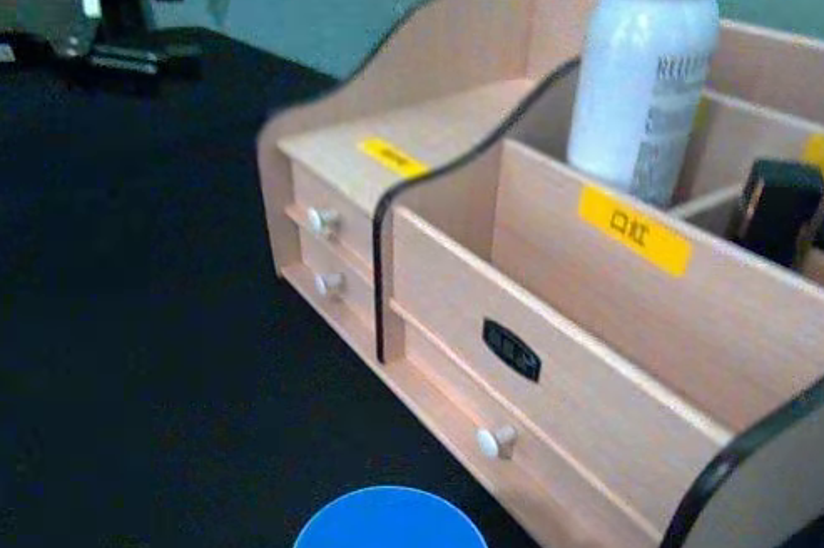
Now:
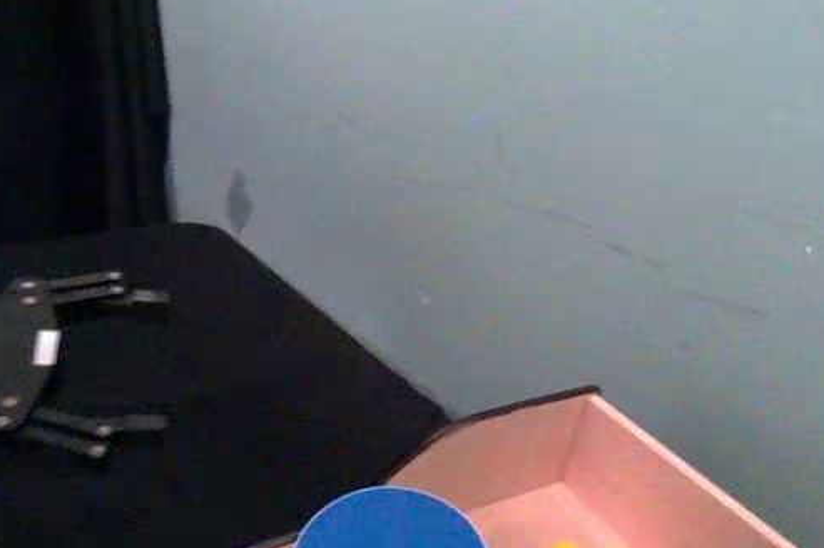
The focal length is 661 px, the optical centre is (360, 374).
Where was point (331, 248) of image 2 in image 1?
[311, 1]
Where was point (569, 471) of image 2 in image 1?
[531, 64]
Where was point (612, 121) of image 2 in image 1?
out of view
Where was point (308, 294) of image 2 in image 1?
[296, 61]
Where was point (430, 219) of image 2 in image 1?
out of view
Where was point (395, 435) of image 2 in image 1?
hidden
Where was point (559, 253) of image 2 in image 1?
out of view
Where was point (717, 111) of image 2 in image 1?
out of view
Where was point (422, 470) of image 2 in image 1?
[407, 44]
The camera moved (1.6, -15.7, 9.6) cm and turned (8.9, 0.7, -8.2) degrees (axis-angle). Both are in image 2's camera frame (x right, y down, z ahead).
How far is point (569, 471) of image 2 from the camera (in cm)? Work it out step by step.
Same point in image 1: (531, 64)
Lens distortion: small
Without the rotation = (531, 64) rotated by (-8.9, -0.7, 8.2) degrees = (546, 207)
Shift in y = 207 - 471 = -264 px
Pixels from centre = 207 - 374 = -167 px
Depth = (focal length * move down - pixels from centre * move ahead) / shift = (661 * (-15.7) - (-167) * 9.6) / (-264) = (-10377.7 - (-1603.2)) / (-264) = -8774.5 / (-264) = 33.2 cm
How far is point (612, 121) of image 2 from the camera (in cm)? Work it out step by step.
Same point in image 1: out of view, so can't triangulate
Depth by eye ≈ 34.3 cm
